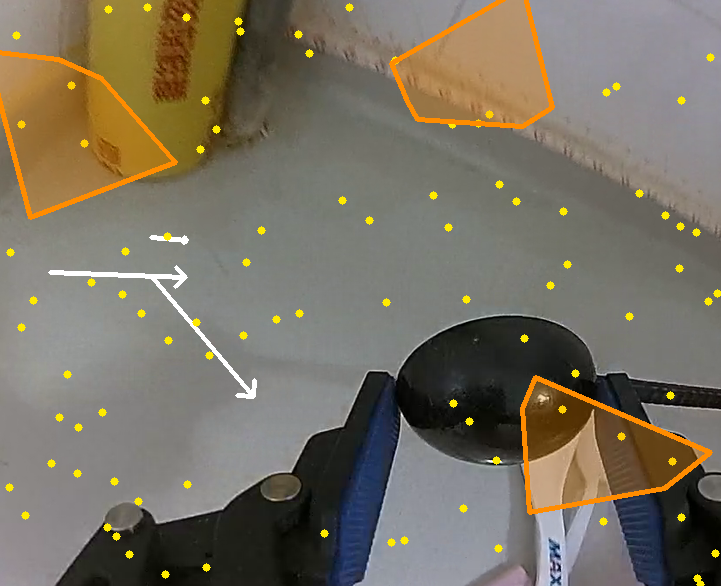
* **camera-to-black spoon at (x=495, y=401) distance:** 4 inches
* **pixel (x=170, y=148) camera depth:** 12 inches
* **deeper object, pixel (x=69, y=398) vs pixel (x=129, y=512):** pixel (x=69, y=398)
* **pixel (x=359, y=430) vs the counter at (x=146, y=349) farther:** the counter at (x=146, y=349)
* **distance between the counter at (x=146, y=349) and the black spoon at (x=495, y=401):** 8 inches
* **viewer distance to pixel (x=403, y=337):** 12 inches
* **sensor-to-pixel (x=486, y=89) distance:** 15 inches
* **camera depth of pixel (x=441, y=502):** 10 inches
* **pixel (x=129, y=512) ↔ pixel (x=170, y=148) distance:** 10 inches
